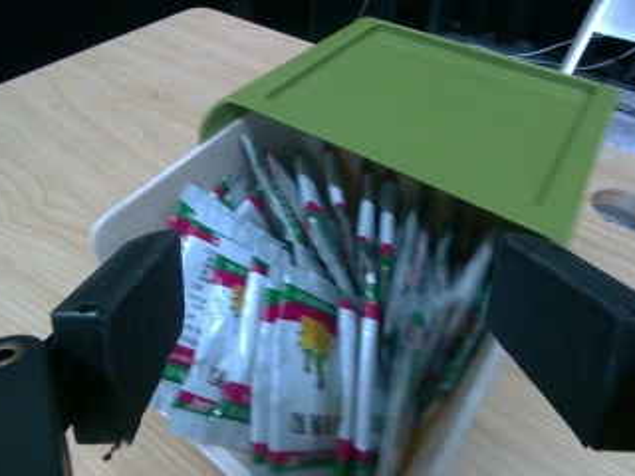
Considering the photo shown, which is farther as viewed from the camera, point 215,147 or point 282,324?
point 215,147

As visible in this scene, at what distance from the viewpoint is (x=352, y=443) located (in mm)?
146

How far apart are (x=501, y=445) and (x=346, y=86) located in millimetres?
192

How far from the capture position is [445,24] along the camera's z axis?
2121 millimetres

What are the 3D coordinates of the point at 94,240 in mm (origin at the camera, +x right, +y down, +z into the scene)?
(-82, 1, 153)

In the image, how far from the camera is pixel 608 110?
196 millimetres

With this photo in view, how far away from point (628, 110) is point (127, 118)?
1895 millimetres

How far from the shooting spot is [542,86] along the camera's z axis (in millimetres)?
215

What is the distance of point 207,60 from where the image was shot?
1.577 feet

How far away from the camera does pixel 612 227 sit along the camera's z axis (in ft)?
1.09

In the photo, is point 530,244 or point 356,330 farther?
point 356,330

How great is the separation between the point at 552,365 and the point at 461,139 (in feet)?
0.39

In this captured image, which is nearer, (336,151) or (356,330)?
(356,330)

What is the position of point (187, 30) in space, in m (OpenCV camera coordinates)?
(-0.164, -0.262, 0.533)

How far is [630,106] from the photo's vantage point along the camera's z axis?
1.70 m

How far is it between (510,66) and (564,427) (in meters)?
0.19

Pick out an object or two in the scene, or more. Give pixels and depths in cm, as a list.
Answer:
- green lid (427, 100): 20.0 cm

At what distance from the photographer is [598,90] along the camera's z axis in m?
0.21
